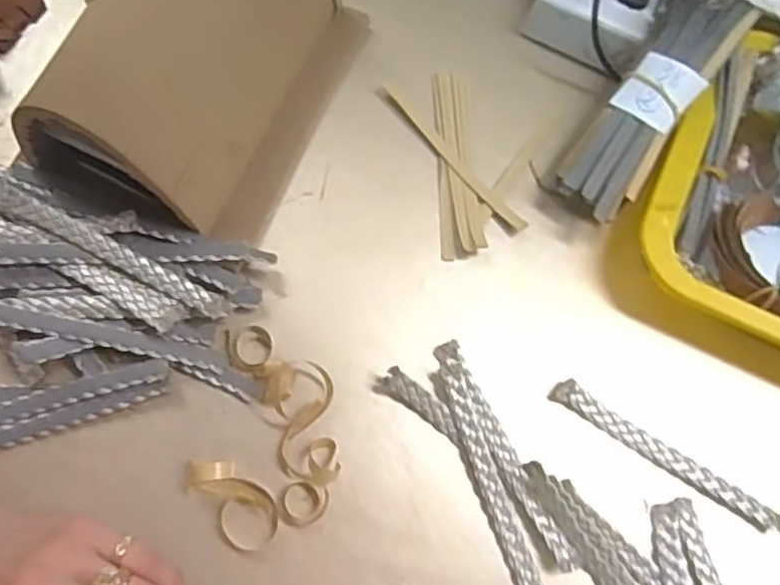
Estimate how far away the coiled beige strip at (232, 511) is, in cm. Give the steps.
Opposite edges: (193, 460), (256, 553)
Actual span ≈ 6.0 cm
Span in the image = √((256 − 193)² + (553 − 460)²) = 112 px
Focal length ≈ 680 px
Distance = focal length × actual span / span in the image = 680 × 6.0 / 112 = 36.4 cm
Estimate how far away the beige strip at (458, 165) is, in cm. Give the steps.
Opposite edges: (380, 90), (522, 232)
Actual span ≈ 13.2 cm
Span in the image = √((522 − 380)² + (232 − 90)²) = 201 px
Distance = focal length × actual span / span in the image = 680 × 13.2 / 201 = 44.7 cm
